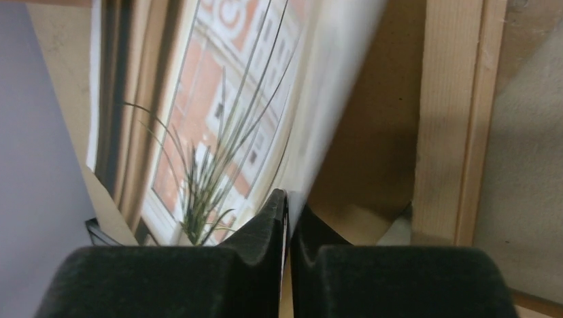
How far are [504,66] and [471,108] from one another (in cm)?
2.3

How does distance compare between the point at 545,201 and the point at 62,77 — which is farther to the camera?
the point at 62,77

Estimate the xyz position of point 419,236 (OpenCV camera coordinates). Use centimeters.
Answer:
(5.2, 2.9, 10.8)

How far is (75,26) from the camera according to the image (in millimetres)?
316

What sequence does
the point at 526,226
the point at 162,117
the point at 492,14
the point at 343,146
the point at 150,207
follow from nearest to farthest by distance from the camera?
the point at 492,14, the point at 526,226, the point at 343,146, the point at 162,117, the point at 150,207

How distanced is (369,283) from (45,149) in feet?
1.894

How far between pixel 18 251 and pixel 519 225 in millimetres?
626

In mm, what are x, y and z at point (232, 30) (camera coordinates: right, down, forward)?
(-28, -73, 171)

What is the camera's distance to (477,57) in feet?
0.289

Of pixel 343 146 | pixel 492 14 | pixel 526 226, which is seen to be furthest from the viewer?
pixel 343 146

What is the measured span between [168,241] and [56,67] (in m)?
0.287

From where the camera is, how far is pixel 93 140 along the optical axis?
38.3 centimetres

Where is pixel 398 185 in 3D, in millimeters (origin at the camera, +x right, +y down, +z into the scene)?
(54, 12, 135)

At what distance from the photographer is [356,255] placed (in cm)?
3.3

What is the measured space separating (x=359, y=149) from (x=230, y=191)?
10.9 centimetres

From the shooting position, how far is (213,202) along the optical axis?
0.235 metres

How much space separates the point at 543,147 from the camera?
9.8 centimetres

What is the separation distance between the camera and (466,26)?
8.6 centimetres

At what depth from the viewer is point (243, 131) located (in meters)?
0.190

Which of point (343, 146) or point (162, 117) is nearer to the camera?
point (343, 146)

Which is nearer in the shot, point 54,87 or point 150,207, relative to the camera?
point 150,207

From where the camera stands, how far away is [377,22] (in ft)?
0.391

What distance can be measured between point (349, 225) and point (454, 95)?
0.290 feet
